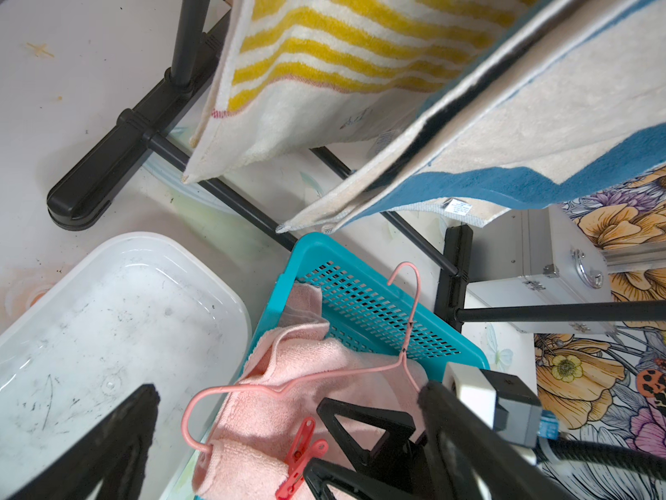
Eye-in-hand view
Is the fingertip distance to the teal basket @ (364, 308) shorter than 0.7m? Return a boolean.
true
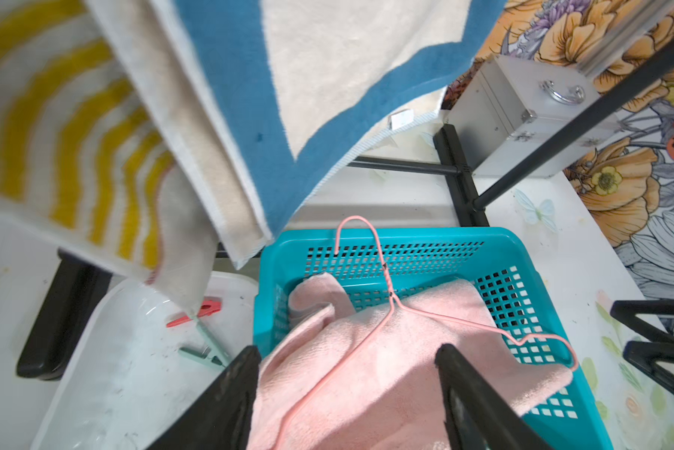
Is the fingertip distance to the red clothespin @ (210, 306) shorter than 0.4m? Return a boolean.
true
